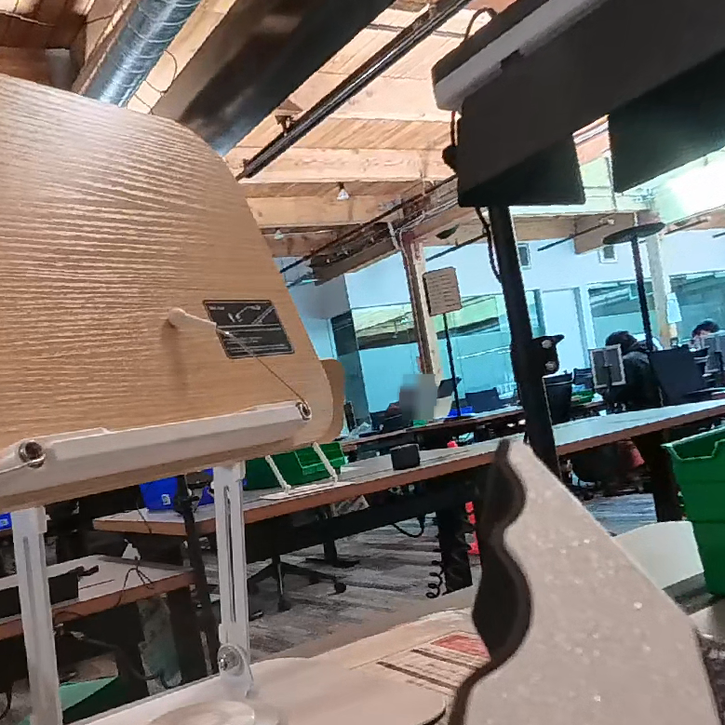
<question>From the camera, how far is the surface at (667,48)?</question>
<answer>21.2 inches</answer>
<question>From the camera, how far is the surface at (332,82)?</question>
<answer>216.5 inches</answer>
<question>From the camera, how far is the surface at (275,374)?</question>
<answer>18.6 inches</answer>
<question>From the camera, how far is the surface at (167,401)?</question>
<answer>15.1 inches</answer>
